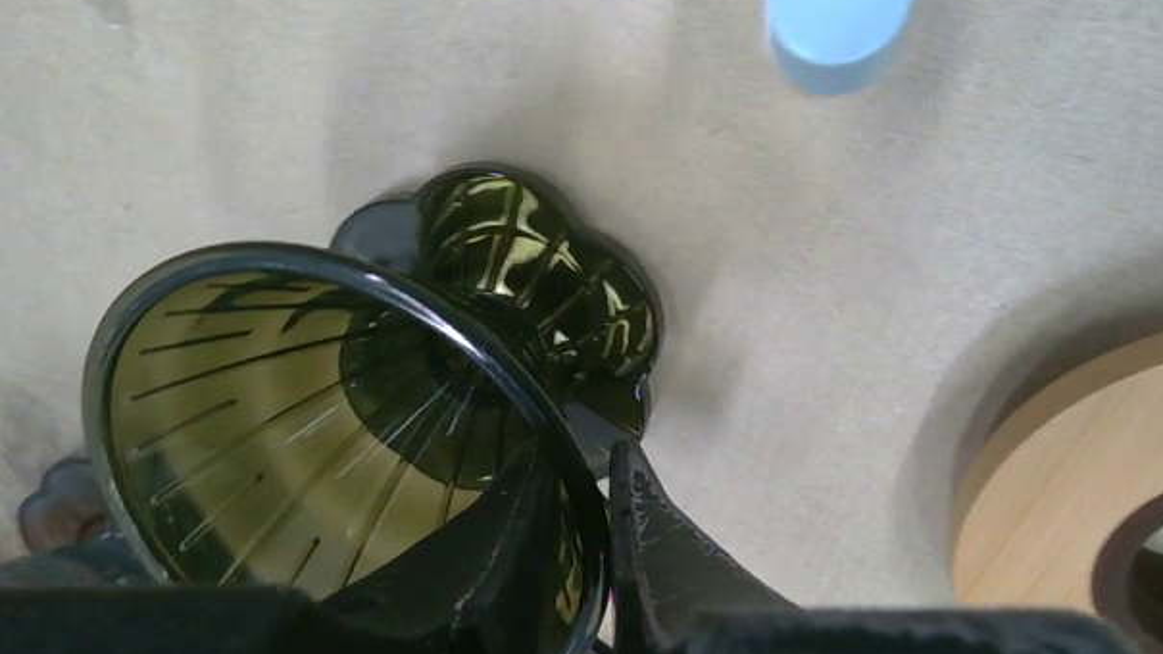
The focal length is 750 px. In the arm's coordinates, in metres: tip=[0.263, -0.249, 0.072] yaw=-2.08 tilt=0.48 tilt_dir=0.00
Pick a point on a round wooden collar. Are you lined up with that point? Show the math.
Round wooden collar: pixel (1117, 451)
Going straight down, the gripper lands at: (635, 359)
Offset right in the picture ≈ 0.108 m
Offset up in the picture ≈ -0.004 m
Picture right, in the arm's axes = (cos(yaw), sin(yaw)) = (cos(-2.08), sin(-2.08)) = (-0.487, -0.873)
Picture up, in the arm's axes = (-sin(yaw), cos(yaw)) = (0.873, -0.487)
Move = offset right × picture right + offset up × picture up = 0.108 × (-0.487, -0.873) + (-0.004) × (0.873, -0.487) = (-0.056, -0.092) m
Goal = tip + move = (0.263, -0.249) + (-0.056, -0.092) = (0.207, -0.341) m
Length of the move = √((-0.056)² + (-0.092)²) = 0.108 m
Lined up (within 0.02 m)? 0.108 ≥ 0.02, so no
